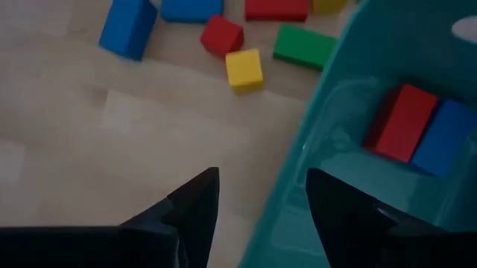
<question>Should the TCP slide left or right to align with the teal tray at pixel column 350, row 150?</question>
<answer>right</answer>
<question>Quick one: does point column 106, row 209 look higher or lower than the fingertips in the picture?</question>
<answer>lower</answer>
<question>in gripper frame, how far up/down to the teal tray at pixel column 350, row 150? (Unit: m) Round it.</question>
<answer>down by 0.04</answer>
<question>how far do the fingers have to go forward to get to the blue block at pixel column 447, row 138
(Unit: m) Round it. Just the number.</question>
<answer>0.09</answer>
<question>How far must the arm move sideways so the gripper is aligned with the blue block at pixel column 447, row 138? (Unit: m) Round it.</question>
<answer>right by 0.16</answer>
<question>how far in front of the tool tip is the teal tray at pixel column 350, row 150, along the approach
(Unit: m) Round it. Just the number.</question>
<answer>0.12</answer>
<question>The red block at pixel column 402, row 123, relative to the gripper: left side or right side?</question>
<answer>right</answer>
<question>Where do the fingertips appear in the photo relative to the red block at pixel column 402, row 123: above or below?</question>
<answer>below</answer>
